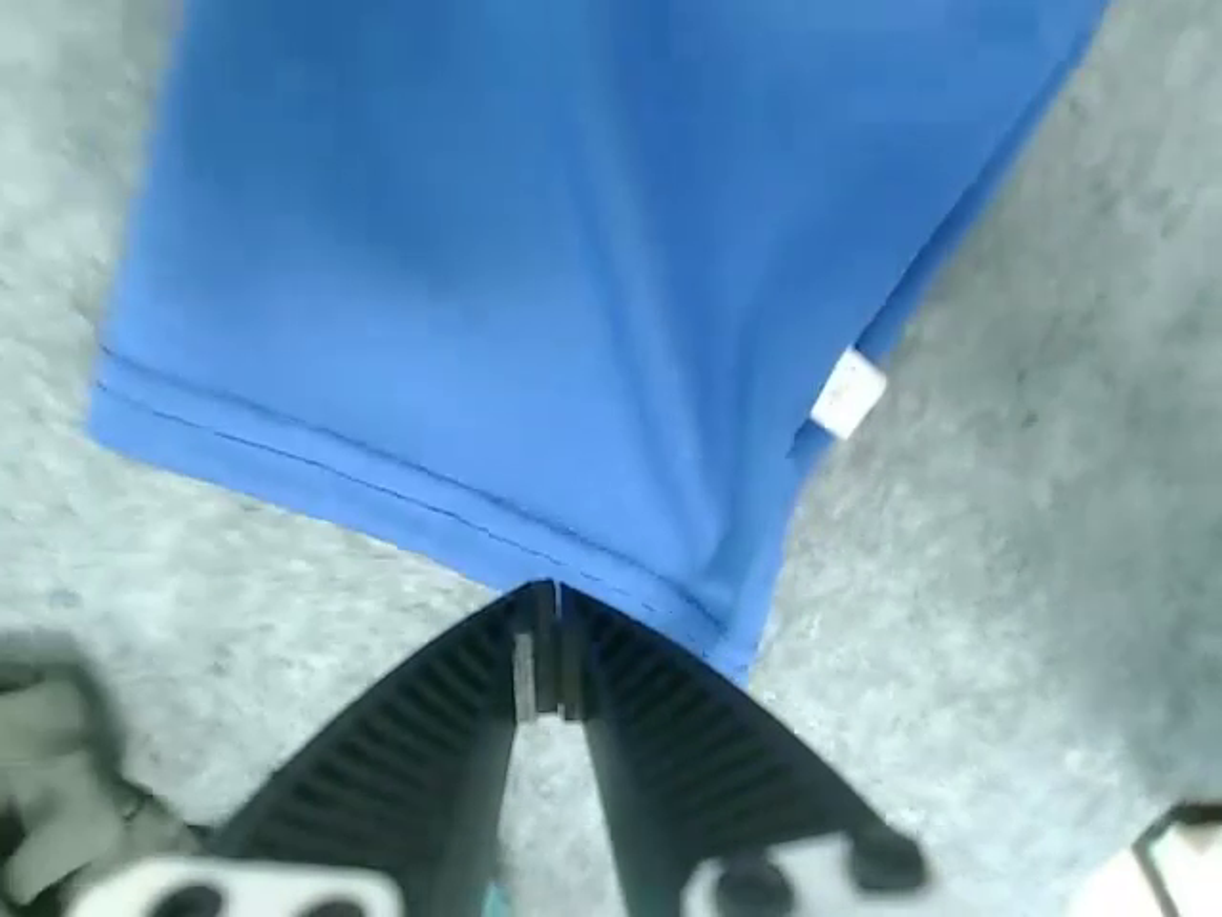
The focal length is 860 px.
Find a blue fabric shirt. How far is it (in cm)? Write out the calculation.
Position in the image: (493, 285)
Opposite edges: (175, 66), (895, 330)
Apparent size = sqrt((895 - 175)^2 + (330 - 66)^2) = 767 px
Physical size ≈ 14.4 cm
Depth = focal length * physical size / apparent size = 860 * 14.4 / 767 = 16.1 cm
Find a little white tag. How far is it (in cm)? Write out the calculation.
Position in the image: (854, 386)
Opposite edges: (823, 427), (871, 363)
Apparent size = sqrt((871 - 823)^2 + (427 - 363)^2) = 80 px
Physical size ≈ 1.6 cm
Depth = focal length * physical size / apparent size = 860 * 1.6 / 80 = 17.2 cm
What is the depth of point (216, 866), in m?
0.074
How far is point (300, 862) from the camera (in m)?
0.078
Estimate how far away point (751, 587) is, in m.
0.195
